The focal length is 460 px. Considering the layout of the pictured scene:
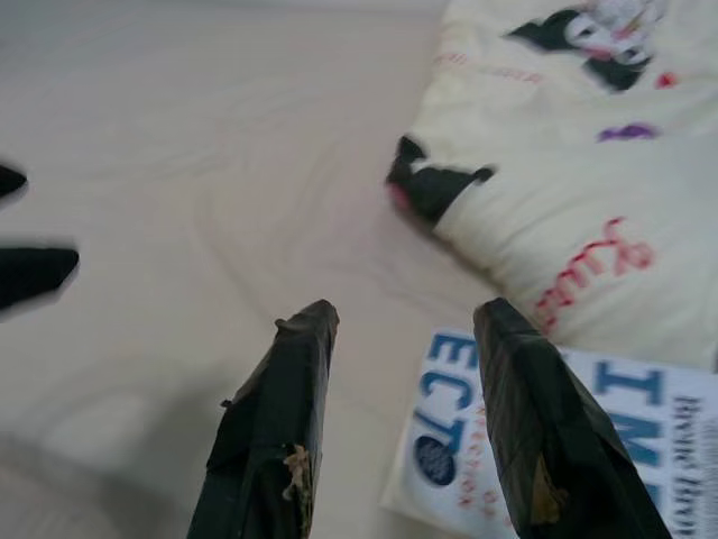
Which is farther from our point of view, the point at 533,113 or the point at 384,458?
the point at 533,113

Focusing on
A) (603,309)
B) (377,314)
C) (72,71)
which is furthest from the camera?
(72,71)

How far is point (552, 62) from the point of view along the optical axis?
0.578 m

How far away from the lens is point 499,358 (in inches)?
3.41

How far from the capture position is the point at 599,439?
6.5 cm

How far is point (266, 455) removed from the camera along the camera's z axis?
0.062 m

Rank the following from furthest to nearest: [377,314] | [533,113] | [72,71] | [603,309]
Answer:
[72,71], [533,113], [377,314], [603,309]

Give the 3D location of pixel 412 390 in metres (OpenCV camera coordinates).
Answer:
(0.043, 0.102, 0.362)

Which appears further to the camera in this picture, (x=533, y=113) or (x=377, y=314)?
(x=533, y=113)

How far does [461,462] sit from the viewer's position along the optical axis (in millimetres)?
311

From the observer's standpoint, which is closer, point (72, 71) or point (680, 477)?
point (680, 477)

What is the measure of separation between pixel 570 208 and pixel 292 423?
34.2 centimetres

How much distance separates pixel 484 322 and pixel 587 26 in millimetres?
699

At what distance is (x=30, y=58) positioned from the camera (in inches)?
33.66

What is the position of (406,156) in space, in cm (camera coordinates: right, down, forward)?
(4.9, -10.6, 46.0)

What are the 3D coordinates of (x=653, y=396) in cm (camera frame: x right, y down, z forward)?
(19.5, 8.9, 29.8)

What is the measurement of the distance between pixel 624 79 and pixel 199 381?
589 millimetres

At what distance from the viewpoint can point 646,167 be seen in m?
0.372

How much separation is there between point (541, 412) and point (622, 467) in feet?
0.041

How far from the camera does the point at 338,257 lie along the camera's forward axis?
459 mm

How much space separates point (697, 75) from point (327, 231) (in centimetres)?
49.3

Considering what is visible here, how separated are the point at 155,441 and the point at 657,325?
38.5cm

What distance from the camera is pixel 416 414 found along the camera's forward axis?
0.333m
